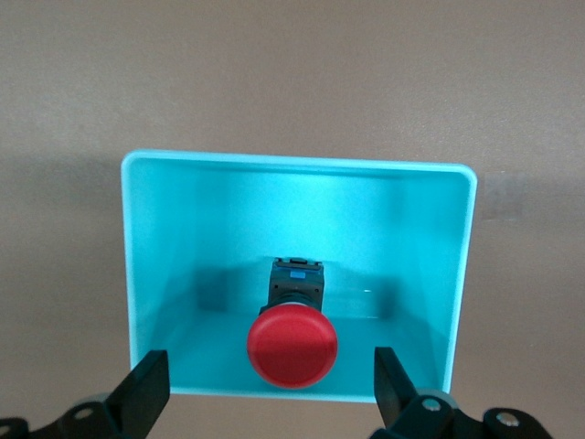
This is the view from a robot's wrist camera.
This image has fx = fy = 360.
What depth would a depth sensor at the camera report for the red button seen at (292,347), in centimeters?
Looks like 15.6 centimetres.
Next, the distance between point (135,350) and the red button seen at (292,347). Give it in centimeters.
approx 6.9 centimetres
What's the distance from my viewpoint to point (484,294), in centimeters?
Approximately 23.0 centimetres.
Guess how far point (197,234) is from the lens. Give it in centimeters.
Point (197,234) sits about 22.9 centimetres away.
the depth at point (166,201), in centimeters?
It's 18.2 centimetres away.
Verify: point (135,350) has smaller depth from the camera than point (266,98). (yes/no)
Yes.
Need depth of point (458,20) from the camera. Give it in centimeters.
Depth: 19.9 centimetres.
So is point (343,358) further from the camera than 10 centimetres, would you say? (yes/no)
Yes.
